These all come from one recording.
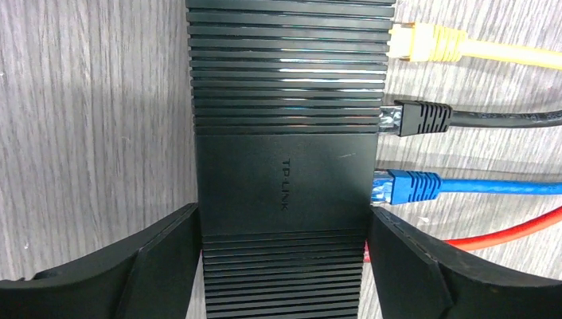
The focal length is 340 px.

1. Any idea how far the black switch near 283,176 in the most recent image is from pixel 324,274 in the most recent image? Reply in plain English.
46 millimeters or so.
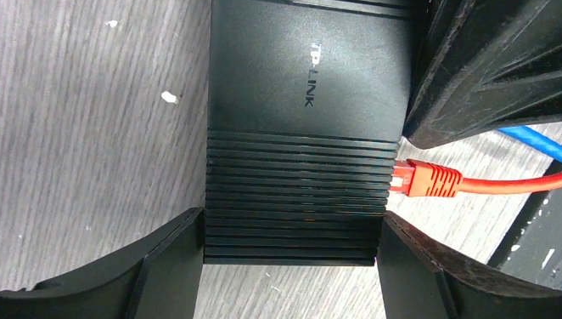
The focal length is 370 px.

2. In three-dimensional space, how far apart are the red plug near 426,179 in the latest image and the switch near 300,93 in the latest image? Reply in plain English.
It comes to 63 millimeters.
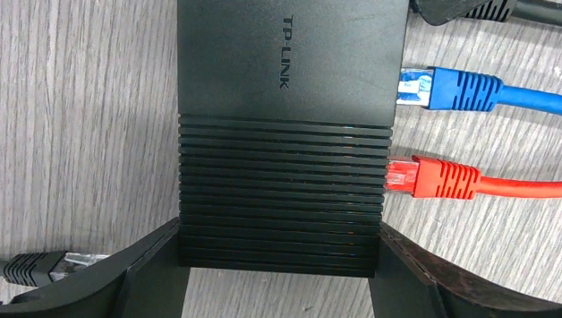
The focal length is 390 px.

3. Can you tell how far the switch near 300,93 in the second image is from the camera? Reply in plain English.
116 millimeters, roughly.
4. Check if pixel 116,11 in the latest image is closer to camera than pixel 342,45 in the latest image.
No
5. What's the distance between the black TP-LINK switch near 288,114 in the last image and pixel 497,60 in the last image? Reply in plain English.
The distance is about 80 millimeters.
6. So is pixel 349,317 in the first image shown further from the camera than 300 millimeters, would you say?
No
